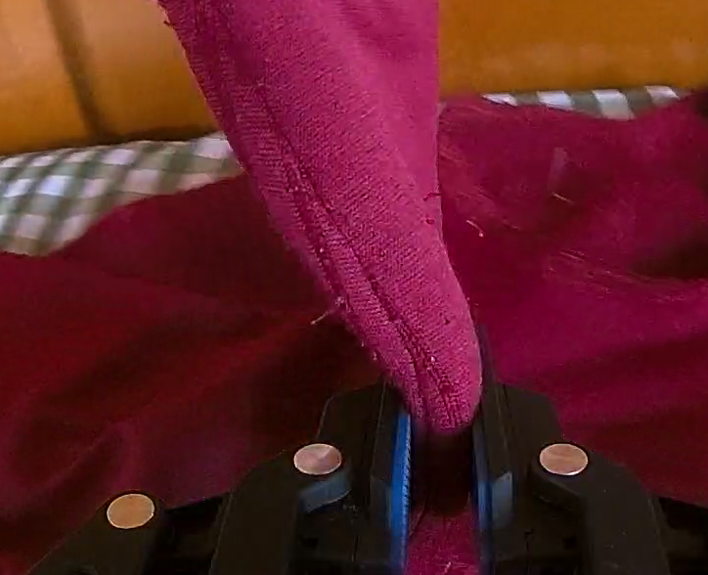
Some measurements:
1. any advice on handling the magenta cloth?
Lift it slowly with a gentle grip so it doesn't snag or stretch.
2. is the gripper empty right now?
No, it's holding a piece of magenta fabric.
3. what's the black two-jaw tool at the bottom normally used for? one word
Gripping
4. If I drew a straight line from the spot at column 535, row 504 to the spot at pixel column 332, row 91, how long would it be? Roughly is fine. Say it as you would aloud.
Six centimetres
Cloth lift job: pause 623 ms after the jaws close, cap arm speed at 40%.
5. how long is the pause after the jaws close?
623 ms
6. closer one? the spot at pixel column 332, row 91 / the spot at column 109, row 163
The spot at pixel column 332, row 91
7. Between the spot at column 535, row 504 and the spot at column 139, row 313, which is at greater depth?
The spot at column 139, row 313
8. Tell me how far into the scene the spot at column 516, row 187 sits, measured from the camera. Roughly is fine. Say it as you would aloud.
Twenty-two centimetres
